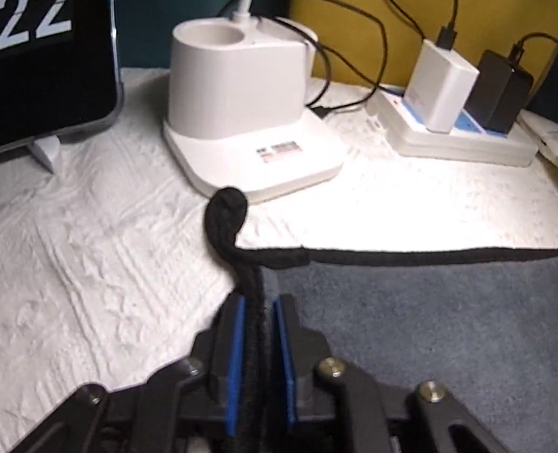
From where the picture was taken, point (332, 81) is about 26.5 cm away.
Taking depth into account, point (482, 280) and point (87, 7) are 28.3 cm apart.
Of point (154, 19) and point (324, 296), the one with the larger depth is point (154, 19).
